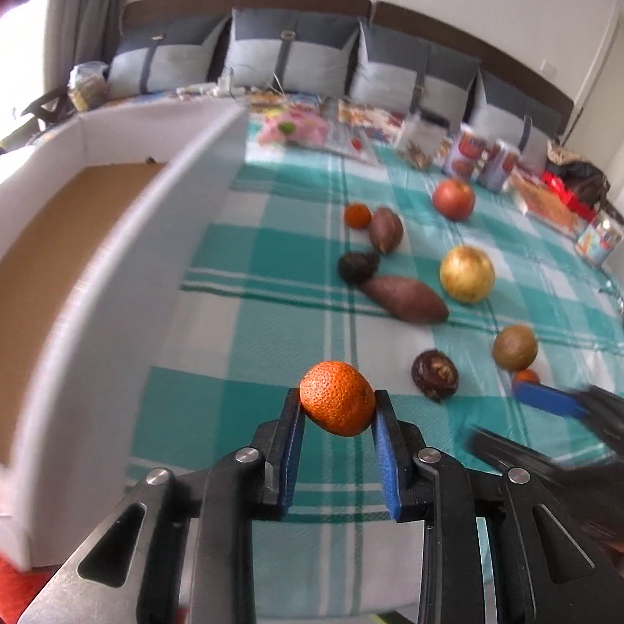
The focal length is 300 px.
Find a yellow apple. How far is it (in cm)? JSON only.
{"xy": [466, 273], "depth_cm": 28.2}
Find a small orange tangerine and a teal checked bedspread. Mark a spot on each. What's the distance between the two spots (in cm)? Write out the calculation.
Small orange tangerine: pixel (338, 404), depth ≈ 10.5 cm
Teal checked bedspread: pixel (252, 253), depth ≈ 28.8 cm
Gap across the image ≈ 13.0 cm
Depth gap = 28.8 - 10.5 = 18.3 cm
Total distance = √(gap across the image² + depth gap²) = √(13.0² + 18.3²) = 22.4 cm
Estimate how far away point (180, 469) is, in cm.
16.3
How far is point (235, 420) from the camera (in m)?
0.195
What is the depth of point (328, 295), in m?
0.279
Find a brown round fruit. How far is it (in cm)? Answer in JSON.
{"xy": [515, 346], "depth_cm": 25.4}
